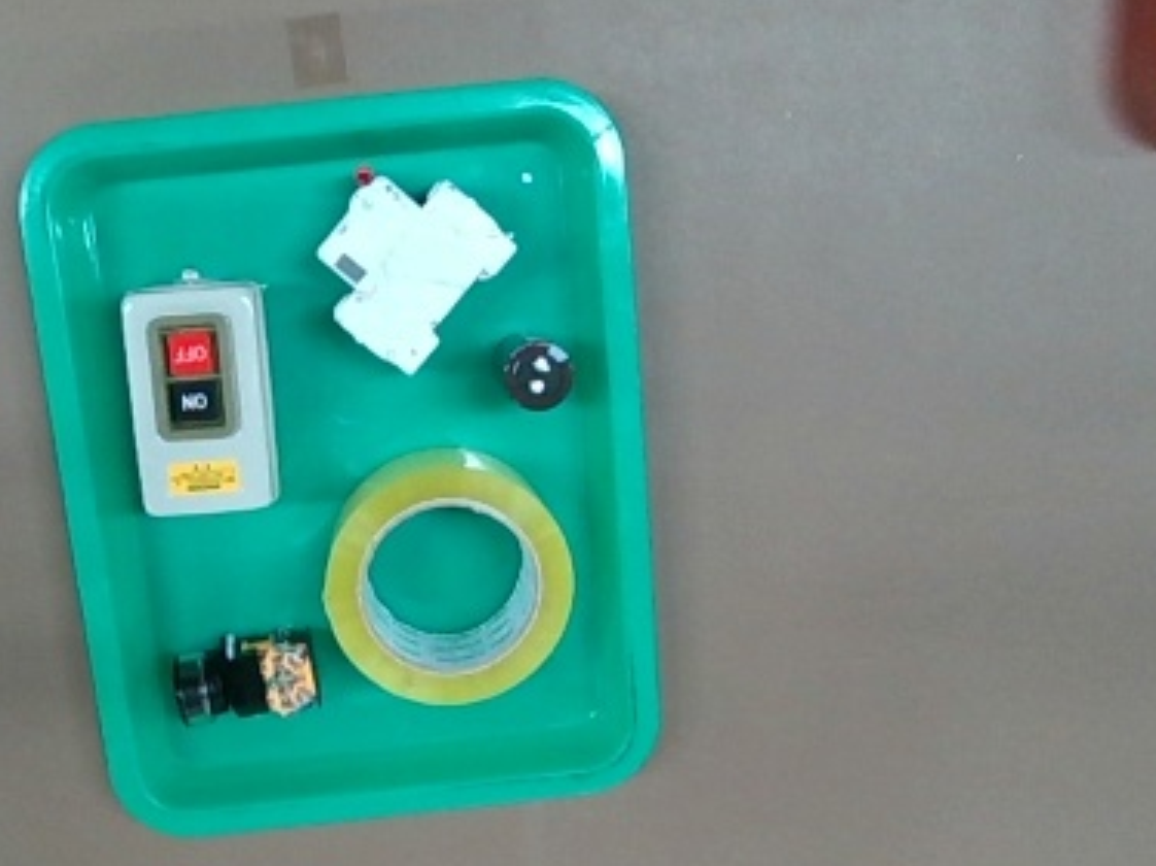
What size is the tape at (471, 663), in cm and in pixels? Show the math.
Physical span ≈ 11.6 cm
Opposite edges: (449, 450), (449, 703)
Span in pixels = 703 − 450 = 253 px
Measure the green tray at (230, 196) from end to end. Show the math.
Physical span ≈ 33.2 cm
Opposite edges: (313, 104), (388, 811)
Span in pixels = √((388 − 313)² + (811 − 104)²) = 711 px
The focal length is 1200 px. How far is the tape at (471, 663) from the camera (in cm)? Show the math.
Depth = focal length × physical span ÷ span in pixels = 1200 × 11.6 ÷ 253 = 55.0 cm
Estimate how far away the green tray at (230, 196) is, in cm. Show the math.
Depth = focal length × physical span ÷ span in pixels = 1200 × 33.2 ÷ 711 = 56.0 cm
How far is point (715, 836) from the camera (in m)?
0.618
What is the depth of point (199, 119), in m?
0.517
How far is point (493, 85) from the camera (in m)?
0.517
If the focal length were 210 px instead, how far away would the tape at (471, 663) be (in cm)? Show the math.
Depth = focal length × physical span ÷ span in pixels = 210 × 11.6 ÷ 253 = 9.6 cm
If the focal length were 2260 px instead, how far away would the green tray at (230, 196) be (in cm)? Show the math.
Depth = focal length × physical span ÷ span in pixels = 2260 × 33.2 ÷ 711 = 105.5 cm
